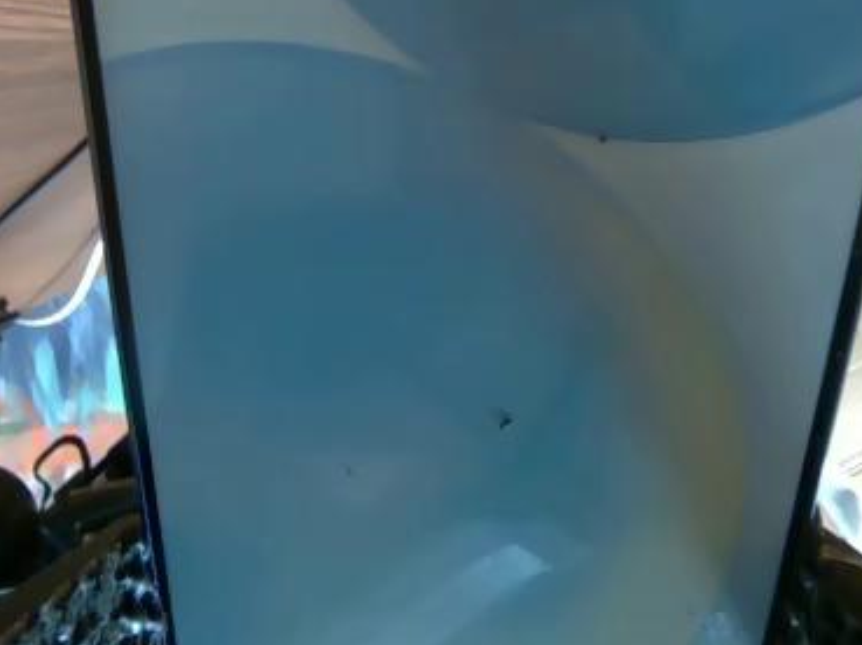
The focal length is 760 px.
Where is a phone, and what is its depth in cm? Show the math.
Location: (494, 96)
Endpoints: (110, 285), (860, 285)
Size in the image = 860 − 110 = 750 px
Actual size ≈ 7.5 cm
Depth = focal length × actual size / size in the image = 760 × 7.5 / 750 = 7.6 cm
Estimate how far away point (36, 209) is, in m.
0.50
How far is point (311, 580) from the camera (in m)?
0.09
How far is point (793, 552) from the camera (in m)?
0.09
